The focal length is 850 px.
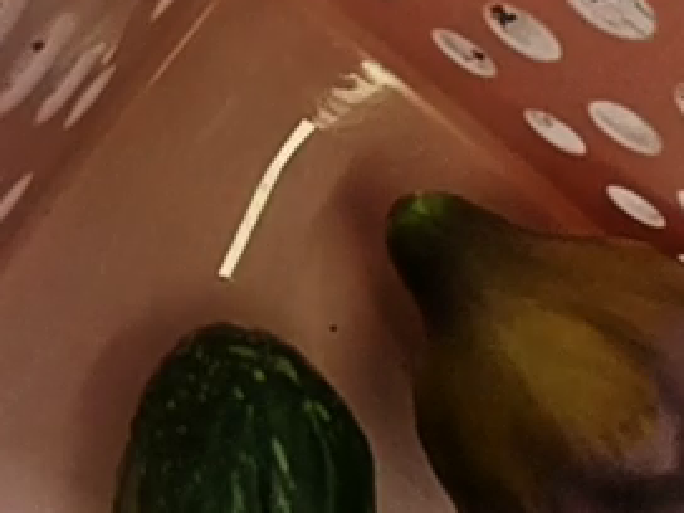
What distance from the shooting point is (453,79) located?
10.5 centimetres

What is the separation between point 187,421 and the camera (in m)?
0.084

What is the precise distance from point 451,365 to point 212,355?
27mm

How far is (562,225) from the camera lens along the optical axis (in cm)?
12.1

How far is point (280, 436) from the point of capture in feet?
0.271

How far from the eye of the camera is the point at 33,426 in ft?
0.362

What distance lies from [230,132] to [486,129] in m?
0.035

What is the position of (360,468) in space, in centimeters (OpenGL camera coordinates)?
(0.2, -2.2, -8.8)

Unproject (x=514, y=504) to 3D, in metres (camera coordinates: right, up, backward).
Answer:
(0.019, -0.027, -0.088)

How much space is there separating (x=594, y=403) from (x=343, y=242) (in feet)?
0.148

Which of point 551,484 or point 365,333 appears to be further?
point 365,333

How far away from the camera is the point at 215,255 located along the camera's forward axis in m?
0.112

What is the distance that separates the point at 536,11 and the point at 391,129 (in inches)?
1.67

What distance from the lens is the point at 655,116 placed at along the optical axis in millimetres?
77

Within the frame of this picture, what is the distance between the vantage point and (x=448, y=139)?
117 millimetres

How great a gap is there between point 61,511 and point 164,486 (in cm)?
4.0

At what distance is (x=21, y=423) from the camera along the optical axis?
0.110 m

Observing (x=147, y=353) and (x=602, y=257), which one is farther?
(x=147, y=353)

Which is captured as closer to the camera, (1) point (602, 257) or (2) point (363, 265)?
(1) point (602, 257)

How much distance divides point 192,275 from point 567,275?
49mm

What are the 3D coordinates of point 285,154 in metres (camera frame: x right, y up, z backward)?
(-0.007, 0.014, -0.112)
